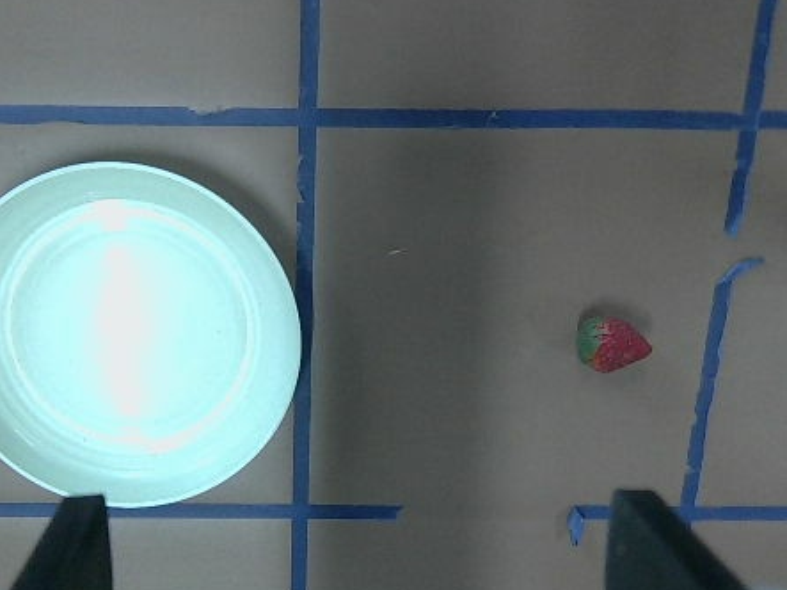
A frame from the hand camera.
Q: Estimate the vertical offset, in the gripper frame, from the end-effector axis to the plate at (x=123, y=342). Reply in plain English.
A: The gripper's vertical error to the plate at (x=123, y=342), expressed in its own frame, is 0.042 meters down.
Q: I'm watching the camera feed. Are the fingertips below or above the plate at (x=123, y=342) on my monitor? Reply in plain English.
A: The fingertips appear below the plate at (x=123, y=342) in the frame.
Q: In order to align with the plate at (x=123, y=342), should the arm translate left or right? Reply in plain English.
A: To bring the tool in line with the plate at (x=123, y=342), nudge it left.
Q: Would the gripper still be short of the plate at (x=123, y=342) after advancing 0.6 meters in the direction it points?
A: No
